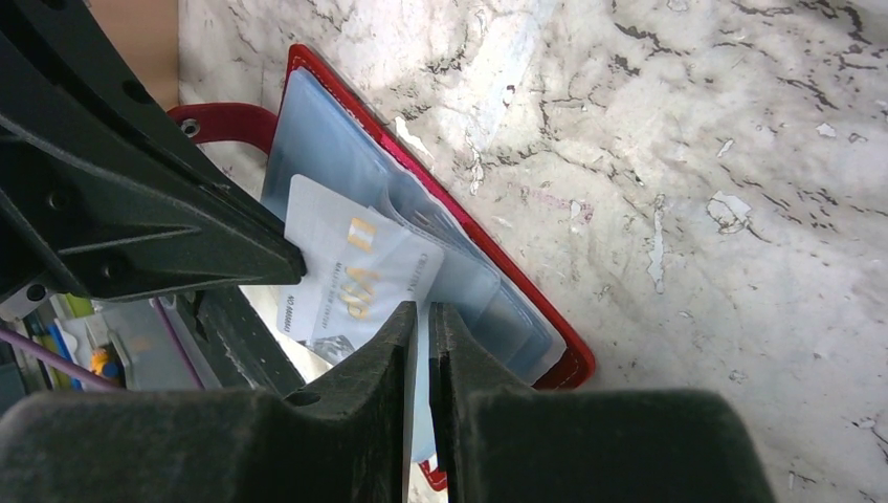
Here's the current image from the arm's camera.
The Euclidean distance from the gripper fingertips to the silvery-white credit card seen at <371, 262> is 1 in.
